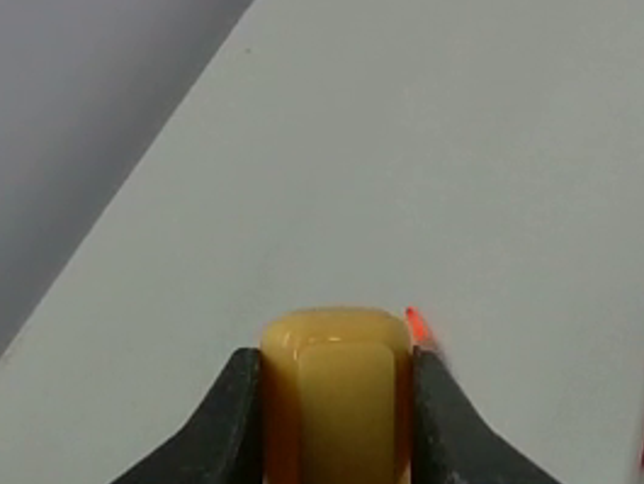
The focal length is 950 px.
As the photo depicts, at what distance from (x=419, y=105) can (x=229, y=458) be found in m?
0.547

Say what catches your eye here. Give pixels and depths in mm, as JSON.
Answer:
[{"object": "yellow mug", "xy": [334, 465], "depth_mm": 138}]

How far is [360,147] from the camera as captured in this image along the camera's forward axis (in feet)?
2.074

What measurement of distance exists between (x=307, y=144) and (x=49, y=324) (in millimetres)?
217

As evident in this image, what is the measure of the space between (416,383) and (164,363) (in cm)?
48.3

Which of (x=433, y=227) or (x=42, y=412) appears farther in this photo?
(x=42, y=412)

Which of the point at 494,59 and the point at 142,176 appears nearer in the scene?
the point at 494,59

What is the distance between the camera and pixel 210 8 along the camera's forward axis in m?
0.830

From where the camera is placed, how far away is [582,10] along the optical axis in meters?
0.618

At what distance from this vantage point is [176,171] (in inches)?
27.56

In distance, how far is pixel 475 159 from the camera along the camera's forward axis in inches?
22.96

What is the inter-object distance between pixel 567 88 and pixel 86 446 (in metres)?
0.368

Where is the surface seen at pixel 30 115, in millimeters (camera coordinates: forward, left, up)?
(716, 217, 94)

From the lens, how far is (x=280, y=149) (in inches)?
26.13

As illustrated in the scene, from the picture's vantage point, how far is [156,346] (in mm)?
608

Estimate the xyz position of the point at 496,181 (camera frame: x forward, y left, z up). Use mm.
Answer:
(566, -105, 36)

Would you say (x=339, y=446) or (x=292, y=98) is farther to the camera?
(x=292, y=98)

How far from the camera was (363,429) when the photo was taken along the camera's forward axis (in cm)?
13.8
